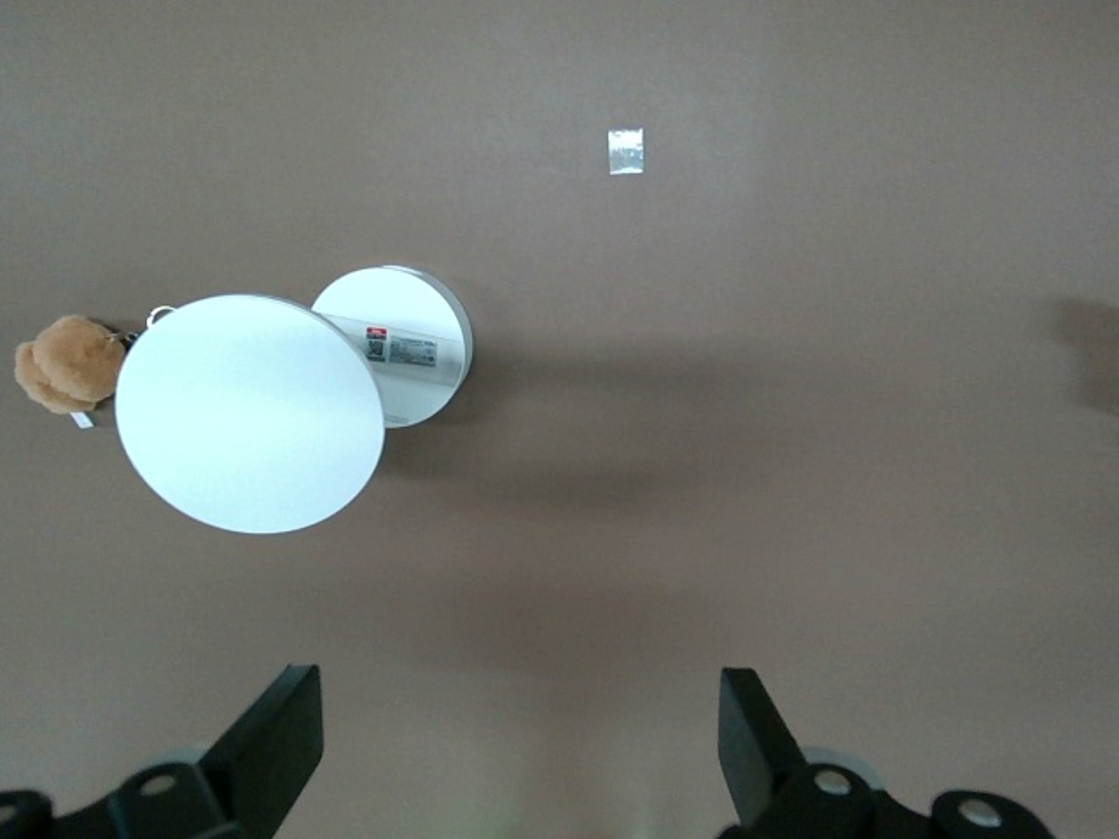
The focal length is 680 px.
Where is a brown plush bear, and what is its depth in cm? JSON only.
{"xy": [67, 367], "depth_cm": 48.9}
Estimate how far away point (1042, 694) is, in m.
0.604
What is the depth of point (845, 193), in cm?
48.6
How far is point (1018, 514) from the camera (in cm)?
55.5
